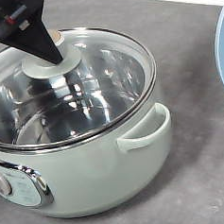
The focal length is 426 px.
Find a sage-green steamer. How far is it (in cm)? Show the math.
Position in the image: (105, 167)
Opposite edges: (48, 63), (98, 212)
Apparent size = √((98 − 48)² + (212 − 63)²) = 157 px
Real size ≈ 18.4 cm
Distance = focal length × real size / apparent size = 426 × 18.4 / 157 = 49.9 cm
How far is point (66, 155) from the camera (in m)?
0.454
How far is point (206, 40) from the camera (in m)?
0.801
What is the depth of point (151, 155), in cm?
51.3
